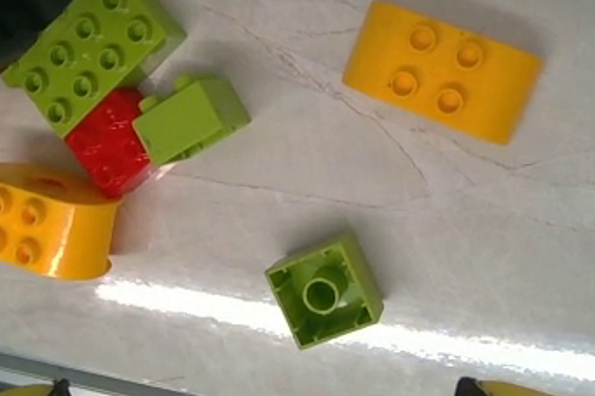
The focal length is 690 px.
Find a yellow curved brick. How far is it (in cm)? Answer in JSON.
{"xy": [470, 82], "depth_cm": 22.5}
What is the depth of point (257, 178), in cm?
27.2
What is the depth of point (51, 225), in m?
0.261
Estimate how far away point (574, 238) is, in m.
0.238
